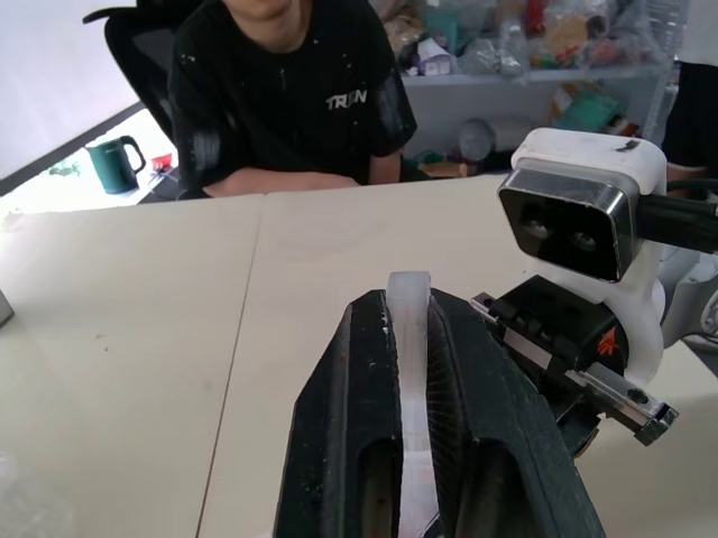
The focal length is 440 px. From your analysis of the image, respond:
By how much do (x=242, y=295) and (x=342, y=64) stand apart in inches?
22.05

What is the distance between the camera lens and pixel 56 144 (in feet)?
3.35

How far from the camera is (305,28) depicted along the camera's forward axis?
77.8cm

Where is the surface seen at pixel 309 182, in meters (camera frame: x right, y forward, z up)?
(-0.095, 0.832, 0.168)

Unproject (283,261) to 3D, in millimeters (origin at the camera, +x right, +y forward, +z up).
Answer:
(-85, 494, 11)

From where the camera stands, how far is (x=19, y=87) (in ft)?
3.04

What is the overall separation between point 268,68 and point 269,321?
0.57m

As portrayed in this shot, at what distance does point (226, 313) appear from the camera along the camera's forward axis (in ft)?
1.39

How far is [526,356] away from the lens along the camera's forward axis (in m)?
0.16

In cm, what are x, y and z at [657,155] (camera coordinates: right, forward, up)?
(8.7, 12.8, 3.4)

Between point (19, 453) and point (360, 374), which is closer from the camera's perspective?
point (360, 374)

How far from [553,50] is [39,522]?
62.22 inches

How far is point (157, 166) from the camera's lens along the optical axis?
4.926 feet

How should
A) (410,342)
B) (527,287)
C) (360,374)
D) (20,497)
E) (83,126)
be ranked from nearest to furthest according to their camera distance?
(360,374)
(410,342)
(527,287)
(20,497)
(83,126)

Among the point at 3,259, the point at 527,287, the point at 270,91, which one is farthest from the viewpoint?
the point at 270,91

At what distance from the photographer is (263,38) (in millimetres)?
756

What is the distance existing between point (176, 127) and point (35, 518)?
0.70 m

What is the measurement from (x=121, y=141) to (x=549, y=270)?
1.49 m

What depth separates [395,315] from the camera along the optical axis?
0.09m

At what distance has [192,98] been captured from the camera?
78.4 cm

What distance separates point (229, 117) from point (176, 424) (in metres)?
0.64

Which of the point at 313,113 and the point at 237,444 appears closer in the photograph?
the point at 237,444

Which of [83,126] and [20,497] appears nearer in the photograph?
[20,497]
